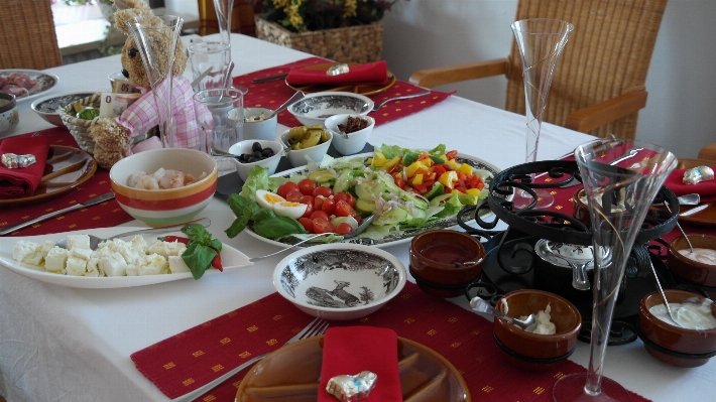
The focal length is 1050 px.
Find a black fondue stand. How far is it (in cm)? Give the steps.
Location: (569, 231)
Edge pixels: (460, 213), (676, 285)
Span in the image = √((676 − 460)² + (285 − 213)²) = 228 px
True span ≈ 26.8 cm
Distance from the camera = focal length × true span / span in the image = 1050 × 26.8 / 228 = 123.4 cm
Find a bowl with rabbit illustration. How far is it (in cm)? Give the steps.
Location: (339, 280)
Edge pixels: (273, 281), (404, 279)
Span in the image = √((404 − 273)² + (281 − 279)²) = 131 px
True span ≈ 15.8 cm
Distance from the camera = focal length × true span / span in the image = 1050 × 15.8 / 131 = 126.6 cm
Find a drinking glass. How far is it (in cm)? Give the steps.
Location: (538, 83)
Edge pixels: (527, 204), (542, 18)
Span in the image = √((542 − 527)² + (204 − 18)²) = 187 px
True span ≈ 25.2 cm
Distance from the camera = focal length × true span / span in the image = 1050 × 25.2 / 187 = 141.5 cm
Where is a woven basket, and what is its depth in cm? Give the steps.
Location: (329, 41)
Edge pixels: (256, 33), (382, 46)
Span in the image = √((382 − 256)² + (46 − 33)²) = 127 px
True span ≈ 36.8 cm
Distance from the camera = focal length × true span / span in the image = 1050 × 36.8 / 127 = 304.3 cm
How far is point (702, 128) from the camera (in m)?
2.51
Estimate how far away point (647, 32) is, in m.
2.13
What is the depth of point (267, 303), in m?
1.25
